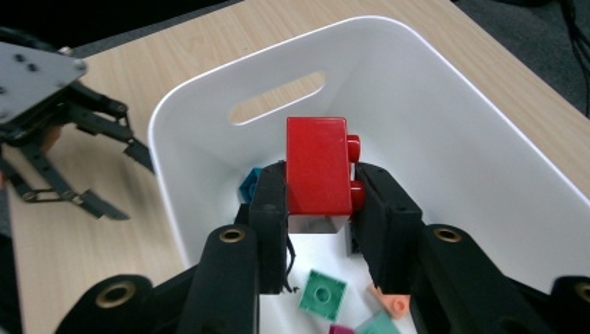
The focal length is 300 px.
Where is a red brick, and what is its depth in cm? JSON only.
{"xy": [319, 166], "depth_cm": 9.2}
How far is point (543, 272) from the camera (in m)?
0.182
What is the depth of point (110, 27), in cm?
68.9
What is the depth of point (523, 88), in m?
0.359
